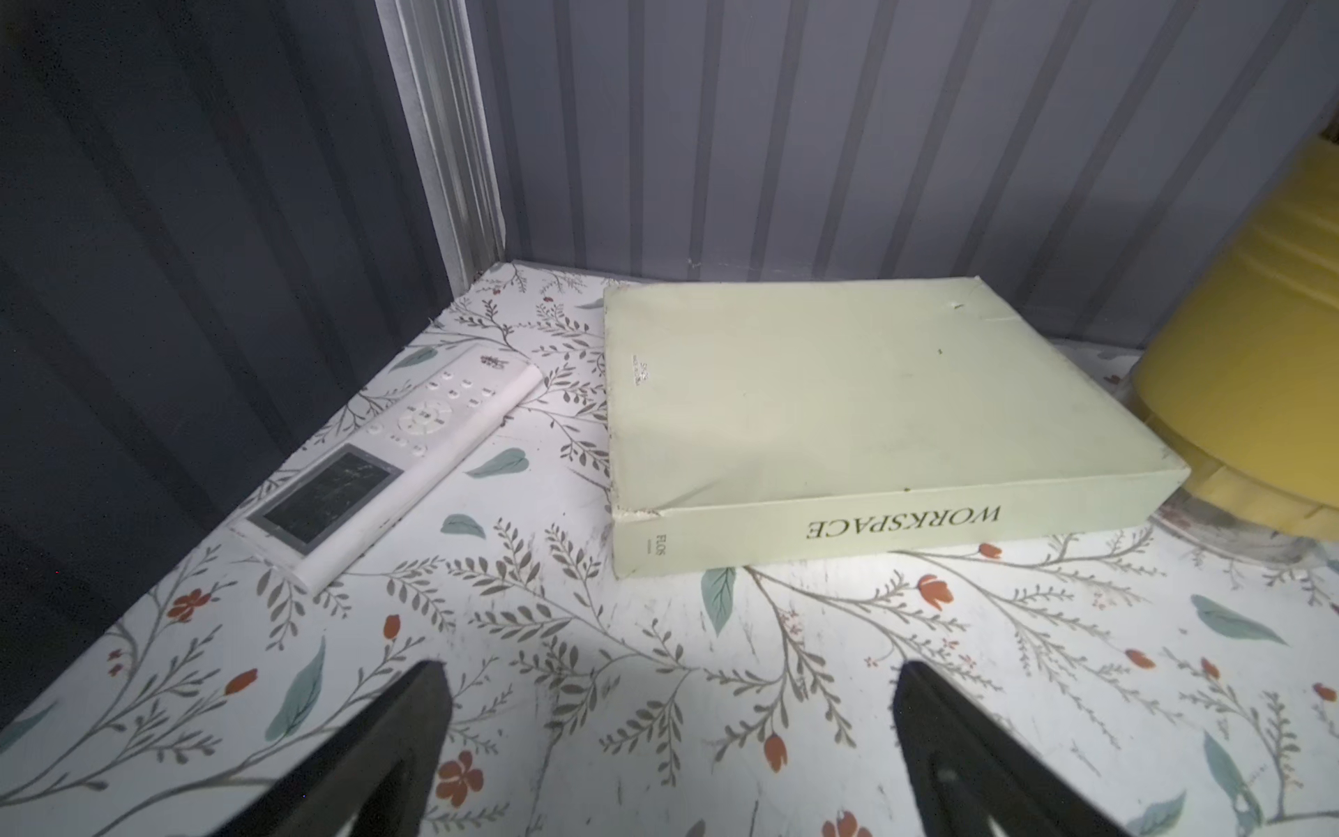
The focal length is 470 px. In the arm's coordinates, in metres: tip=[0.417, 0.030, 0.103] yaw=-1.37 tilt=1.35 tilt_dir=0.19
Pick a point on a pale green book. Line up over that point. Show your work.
Pale green book: at (830, 420)
Where the gripper would land: (650, 811)
Gap right in the image ~ 0.082 m
Gap up in the image ~ 0.135 m
Image right, in the arm's axes = (cos(yaw), sin(yaw)) = (cos(-1.37), sin(-1.37)) = (0.199, -0.980)
Image up, in the arm's axes = (-sin(yaw), cos(yaw)) = (0.980, 0.199)
Move = gap right * image right + gap up * image up = 0.082 * (0.199, -0.980) + 0.135 * (0.980, 0.199) = (0.149, -0.053) m
Goal = tip + move = (0.417, 0.030) + (0.149, -0.053) = (0.566, -0.023) m
Length of the move = sqrt(0.149**2 + (-0.053)**2) = 0.158 m
Lined up to begin with (within 0.02 m)? 0.158 >= 0.02, so no
